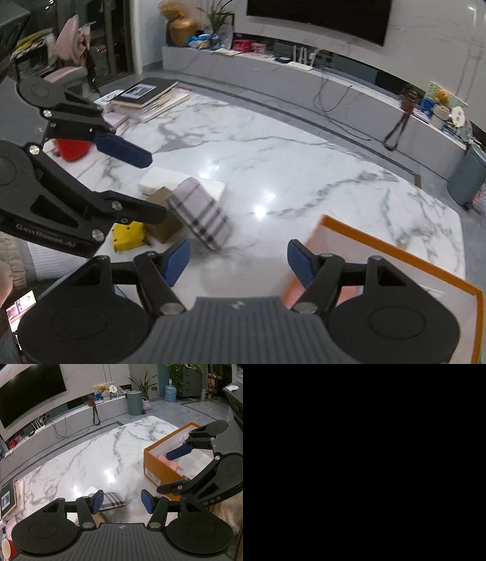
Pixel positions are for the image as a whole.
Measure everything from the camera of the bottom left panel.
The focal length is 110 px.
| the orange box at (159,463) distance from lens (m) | 0.27 |
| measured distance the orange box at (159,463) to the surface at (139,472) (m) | 0.14 |
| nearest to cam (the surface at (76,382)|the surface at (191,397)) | surface at (76,382) |
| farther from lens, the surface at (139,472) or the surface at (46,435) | surface at (46,435) |
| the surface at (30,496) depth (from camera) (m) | 0.39 |
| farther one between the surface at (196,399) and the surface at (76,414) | surface at (196,399) |
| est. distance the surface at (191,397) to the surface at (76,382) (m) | 3.06 |
